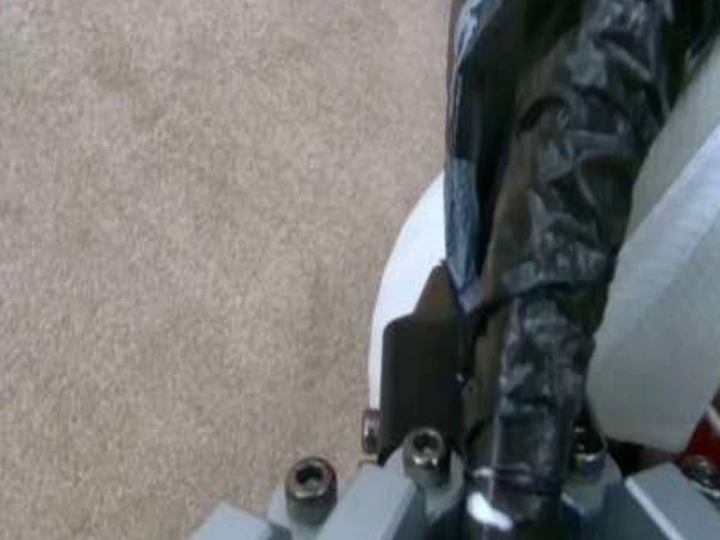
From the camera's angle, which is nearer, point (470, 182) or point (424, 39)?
point (470, 182)

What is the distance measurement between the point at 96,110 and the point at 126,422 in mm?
228

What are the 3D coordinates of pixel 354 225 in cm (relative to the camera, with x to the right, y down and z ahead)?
(-0.4, -3.3, 59.7)

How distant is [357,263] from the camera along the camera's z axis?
58.2 cm

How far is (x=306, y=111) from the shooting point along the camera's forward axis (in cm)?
63.2

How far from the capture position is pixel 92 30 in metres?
0.593

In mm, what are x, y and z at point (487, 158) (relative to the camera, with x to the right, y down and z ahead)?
(24, -16, 110)

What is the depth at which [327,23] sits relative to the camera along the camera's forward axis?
69.1 centimetres

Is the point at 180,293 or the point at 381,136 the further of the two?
the point at 381,136

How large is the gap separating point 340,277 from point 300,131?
0.431 feet

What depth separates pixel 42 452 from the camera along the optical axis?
0.444 meters

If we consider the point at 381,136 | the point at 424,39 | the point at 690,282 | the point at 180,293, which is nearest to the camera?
the point at 690,282

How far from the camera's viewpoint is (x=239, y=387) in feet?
1.650

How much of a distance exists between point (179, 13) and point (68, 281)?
0.251 m

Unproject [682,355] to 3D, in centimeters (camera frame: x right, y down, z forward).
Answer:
(6.8, 1.3, 11.7)

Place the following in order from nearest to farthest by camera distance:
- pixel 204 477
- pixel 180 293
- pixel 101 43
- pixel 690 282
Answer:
pixel 690 282 → pixel 204 477 → pixel 180 293 → pixel 101 43

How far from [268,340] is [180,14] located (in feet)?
0.940

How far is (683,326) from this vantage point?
0.114 m

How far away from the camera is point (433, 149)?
667 mm

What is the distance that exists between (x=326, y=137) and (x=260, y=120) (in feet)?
0.227

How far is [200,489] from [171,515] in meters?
0.025

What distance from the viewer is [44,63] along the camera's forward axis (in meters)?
0.564

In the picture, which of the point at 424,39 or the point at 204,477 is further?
the point at 424,39
